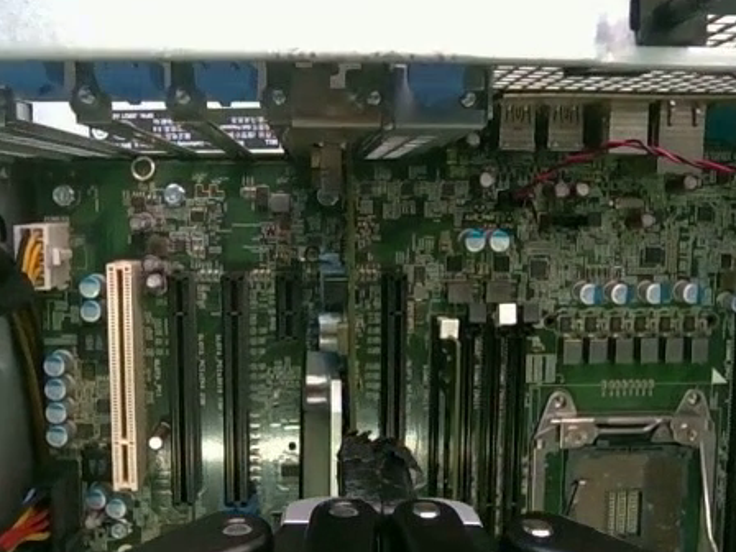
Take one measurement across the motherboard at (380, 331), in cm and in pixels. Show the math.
Physical size ≈ 27.5 cm
Edge pixels: (44, 325), (735, 338)
Apparent size = √((735 − 44)² + (338 − 325)²) = 691 px
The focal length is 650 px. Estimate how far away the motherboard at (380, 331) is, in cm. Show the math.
Depth = focal length × physical size / apparent size = 650 × 27.5 / 691 = 25.9 cm
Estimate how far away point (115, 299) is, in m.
0.24
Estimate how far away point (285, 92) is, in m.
0.14
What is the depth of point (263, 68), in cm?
13.3
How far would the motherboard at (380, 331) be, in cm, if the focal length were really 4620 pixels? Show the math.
Depth = focal length × physical size / apparent size = 4620 × 27.5 / 691 = 183.9 cm
